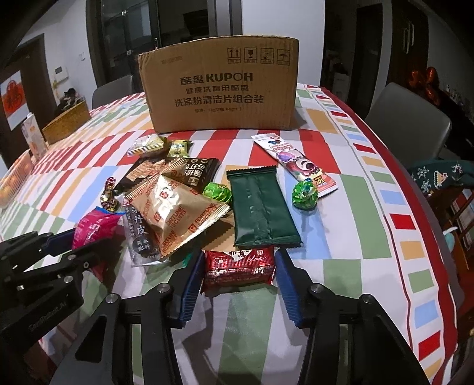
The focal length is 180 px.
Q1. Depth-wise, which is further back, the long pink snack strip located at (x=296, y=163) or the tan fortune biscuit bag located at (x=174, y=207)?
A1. the long pink snack strip

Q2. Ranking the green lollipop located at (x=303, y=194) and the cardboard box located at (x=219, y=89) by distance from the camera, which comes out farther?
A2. the cardboard box

